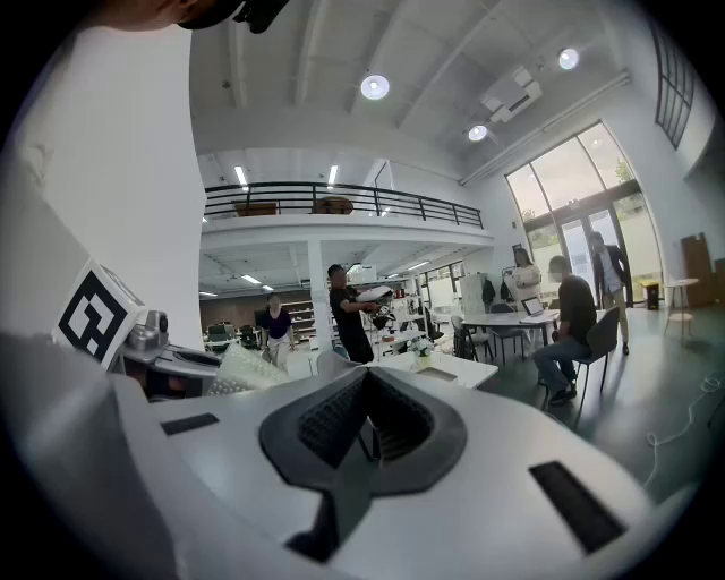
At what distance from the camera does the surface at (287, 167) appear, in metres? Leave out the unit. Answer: 4.70
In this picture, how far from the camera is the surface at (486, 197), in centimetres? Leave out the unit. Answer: 462
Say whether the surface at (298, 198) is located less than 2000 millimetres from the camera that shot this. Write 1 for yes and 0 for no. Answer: 0
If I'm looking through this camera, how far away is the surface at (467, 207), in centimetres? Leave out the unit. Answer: 469
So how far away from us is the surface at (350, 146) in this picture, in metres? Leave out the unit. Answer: 3.61
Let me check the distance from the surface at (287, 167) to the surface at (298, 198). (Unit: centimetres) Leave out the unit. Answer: 303
